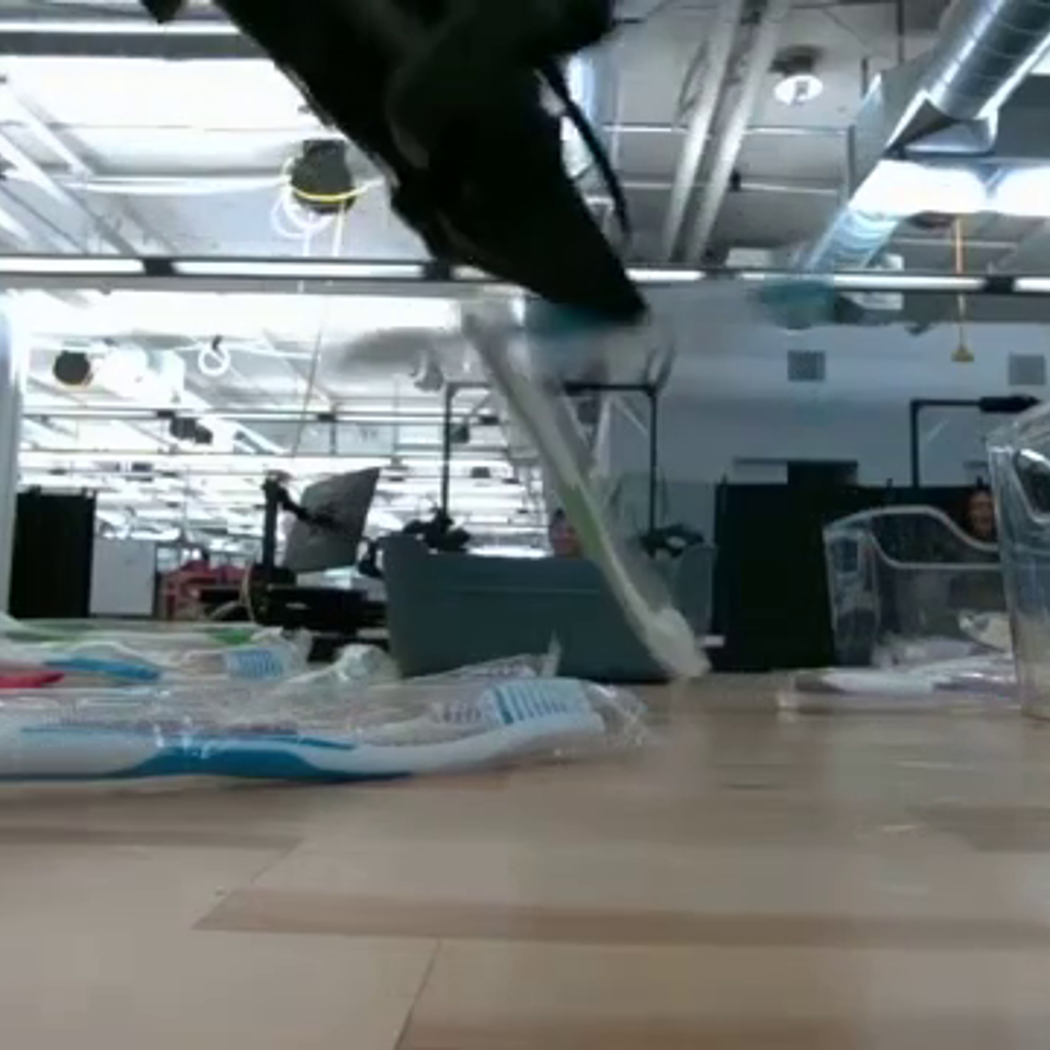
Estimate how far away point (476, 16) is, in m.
0.26
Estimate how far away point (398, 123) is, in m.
0.26
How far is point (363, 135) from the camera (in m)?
0.34
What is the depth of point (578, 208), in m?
0.34
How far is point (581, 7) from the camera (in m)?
0.34
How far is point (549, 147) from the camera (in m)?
0.33
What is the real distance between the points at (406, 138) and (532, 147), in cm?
6.7
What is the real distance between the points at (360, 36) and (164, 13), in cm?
8.7
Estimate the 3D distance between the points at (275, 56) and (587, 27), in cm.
11.5
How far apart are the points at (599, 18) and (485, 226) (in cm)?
9.6
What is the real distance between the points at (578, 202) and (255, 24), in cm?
12.8
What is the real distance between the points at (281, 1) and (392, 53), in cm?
4.1
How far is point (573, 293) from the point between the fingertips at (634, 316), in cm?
2.8
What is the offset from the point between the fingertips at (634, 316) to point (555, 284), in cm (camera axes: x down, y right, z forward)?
-0.8, -3.0, -1.6
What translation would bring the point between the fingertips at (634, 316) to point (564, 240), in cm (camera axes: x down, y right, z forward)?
-2.3, -2.7, -1.8
